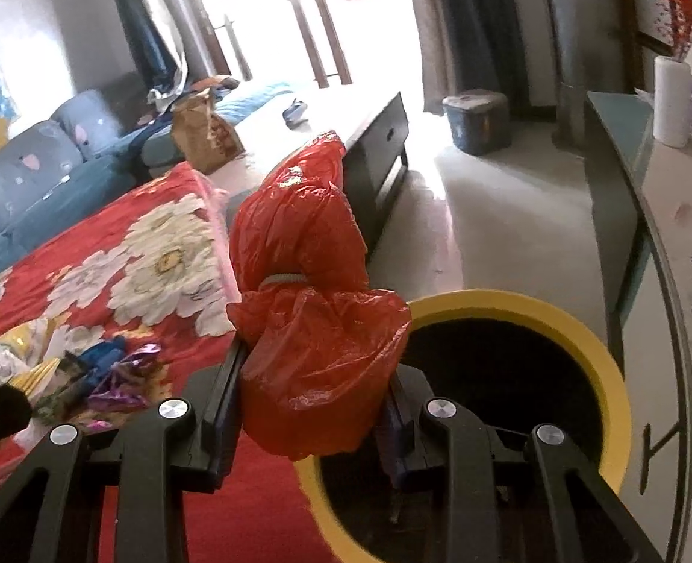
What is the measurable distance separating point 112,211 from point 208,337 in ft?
1.656

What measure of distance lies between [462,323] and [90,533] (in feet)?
1.104

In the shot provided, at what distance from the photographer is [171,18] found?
2.016 m

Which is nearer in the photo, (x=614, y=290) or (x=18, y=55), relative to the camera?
(x=614, y=290)

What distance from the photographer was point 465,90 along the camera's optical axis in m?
1.678

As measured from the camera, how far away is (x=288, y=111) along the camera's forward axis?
1.262 meters

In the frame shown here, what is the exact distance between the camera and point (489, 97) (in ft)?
4.930

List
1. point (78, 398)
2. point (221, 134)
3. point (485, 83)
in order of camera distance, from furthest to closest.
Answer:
point (485, 83), point (221, 134), point (78, 398)

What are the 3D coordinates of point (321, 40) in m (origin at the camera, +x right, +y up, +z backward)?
(-0.120, 1.594, -2.093)

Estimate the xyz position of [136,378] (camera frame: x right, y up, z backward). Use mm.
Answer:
(-165, -82, -257)

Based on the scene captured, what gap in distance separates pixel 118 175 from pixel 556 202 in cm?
228.4

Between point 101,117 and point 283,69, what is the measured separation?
59.90 inches

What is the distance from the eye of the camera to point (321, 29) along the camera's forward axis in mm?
2043

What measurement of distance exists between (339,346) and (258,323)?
2.5 centimetres

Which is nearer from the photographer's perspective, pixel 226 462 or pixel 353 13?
pixel 226 462

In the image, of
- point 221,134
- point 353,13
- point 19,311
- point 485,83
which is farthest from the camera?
point 353,13

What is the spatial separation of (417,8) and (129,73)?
2.421 metres

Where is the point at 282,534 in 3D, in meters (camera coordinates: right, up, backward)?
(-0.029, -0.137, -0.164)

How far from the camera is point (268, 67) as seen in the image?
239.6 cm

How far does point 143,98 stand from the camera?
2.380 m

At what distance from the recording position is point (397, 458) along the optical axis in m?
0.073

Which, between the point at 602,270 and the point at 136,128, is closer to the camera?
the point at 602,270

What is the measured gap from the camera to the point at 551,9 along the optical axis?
3.588ft
